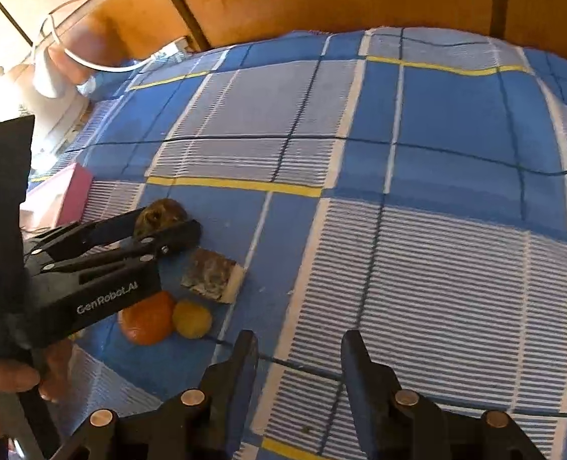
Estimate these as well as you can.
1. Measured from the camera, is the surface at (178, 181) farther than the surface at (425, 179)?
Yes.
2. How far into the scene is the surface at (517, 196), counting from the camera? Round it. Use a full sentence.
The camera's distance to the surface at (517, 196) comes out to 6 inches.
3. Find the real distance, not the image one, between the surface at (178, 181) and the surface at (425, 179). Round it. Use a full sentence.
Taking depth into account, the surface at (178, 181) and the surface at (425, 179) are 8 inches apart.
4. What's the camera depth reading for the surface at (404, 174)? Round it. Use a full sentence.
The camera's distance to the surface at (404, 174) comes out to 7 inches.
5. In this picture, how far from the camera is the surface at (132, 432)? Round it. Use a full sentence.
The depth of the surface at (132, 432) is 2 inches.
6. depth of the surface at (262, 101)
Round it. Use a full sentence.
The distance from the camera to the surface at (262, 101) is 10 inches.
